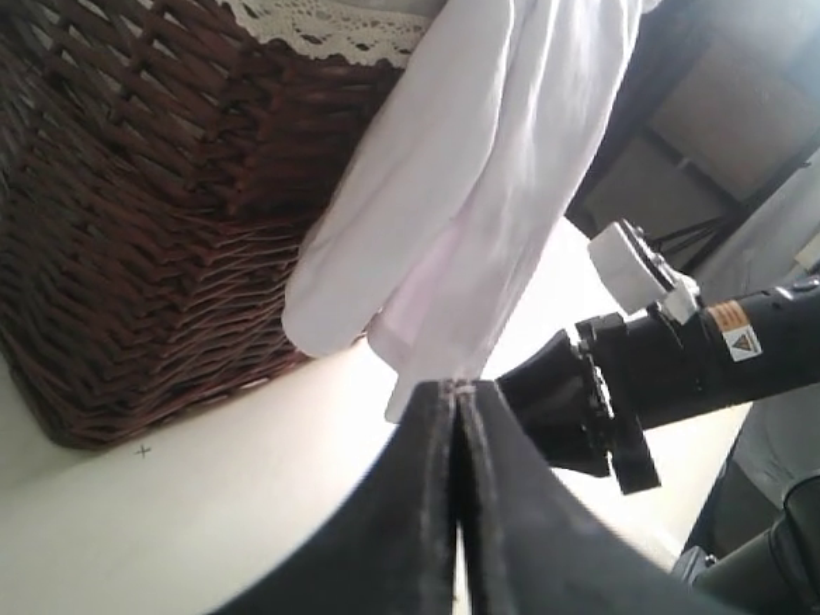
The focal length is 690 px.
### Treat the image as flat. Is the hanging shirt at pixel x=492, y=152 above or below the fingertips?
above

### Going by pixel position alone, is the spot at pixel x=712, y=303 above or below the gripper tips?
above

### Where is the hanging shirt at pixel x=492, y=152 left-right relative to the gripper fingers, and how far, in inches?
0.7 right

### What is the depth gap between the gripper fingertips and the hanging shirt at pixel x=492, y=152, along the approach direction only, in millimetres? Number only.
200

